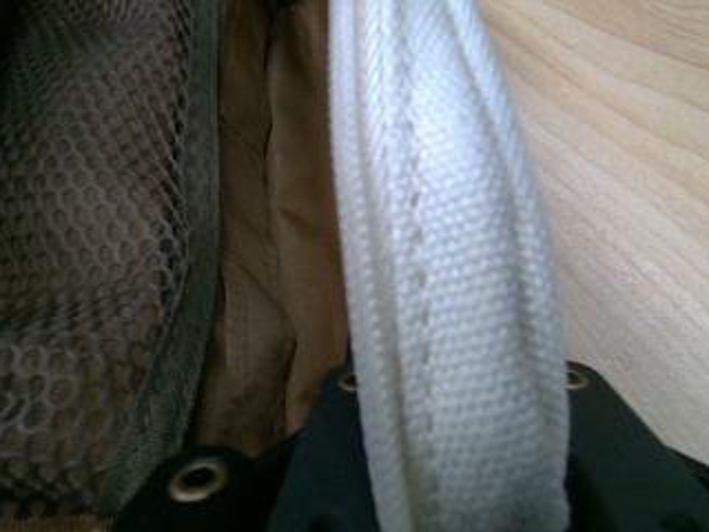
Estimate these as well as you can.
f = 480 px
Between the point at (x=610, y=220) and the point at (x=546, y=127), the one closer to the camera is the point at (x=610, y=220).
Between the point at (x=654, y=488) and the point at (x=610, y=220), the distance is 11 cm.
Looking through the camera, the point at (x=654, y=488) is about 5 cm away.
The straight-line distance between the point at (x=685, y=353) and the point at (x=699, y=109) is 8 cm.
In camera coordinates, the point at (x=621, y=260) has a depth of 13 cm.
